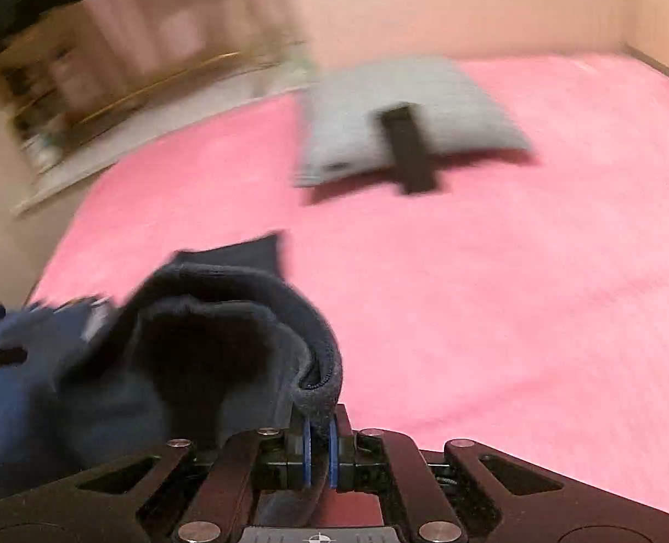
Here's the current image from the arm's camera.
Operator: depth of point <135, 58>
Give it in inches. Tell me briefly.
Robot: From where the picture was taken, point <135, 58> is about 56.9 in away.
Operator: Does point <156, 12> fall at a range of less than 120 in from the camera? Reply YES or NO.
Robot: YES.
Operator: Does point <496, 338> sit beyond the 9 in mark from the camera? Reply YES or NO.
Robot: YES.
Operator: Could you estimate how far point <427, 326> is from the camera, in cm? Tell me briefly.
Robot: In camera coordinates, point <427, 326> has a depth of 43.3 cm.
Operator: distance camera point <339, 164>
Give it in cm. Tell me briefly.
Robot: The range from the camera to point <339, 164> is 62.0 cm.
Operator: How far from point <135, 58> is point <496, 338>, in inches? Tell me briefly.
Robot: Between point <496, 338> and point <135, 58>, the distance is 69.5 in.
